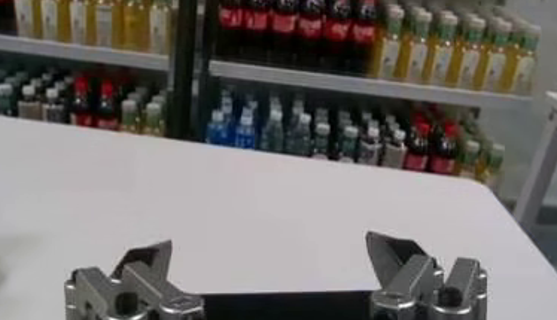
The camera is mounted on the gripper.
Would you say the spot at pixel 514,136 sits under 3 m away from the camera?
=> yep
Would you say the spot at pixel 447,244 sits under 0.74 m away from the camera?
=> yep
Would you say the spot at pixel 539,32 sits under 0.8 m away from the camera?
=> nope
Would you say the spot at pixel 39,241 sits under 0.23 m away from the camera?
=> nope
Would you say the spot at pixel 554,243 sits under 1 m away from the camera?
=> nope
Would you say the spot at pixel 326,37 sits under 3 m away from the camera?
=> yep
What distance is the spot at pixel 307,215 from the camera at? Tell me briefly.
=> About 0.52 m.
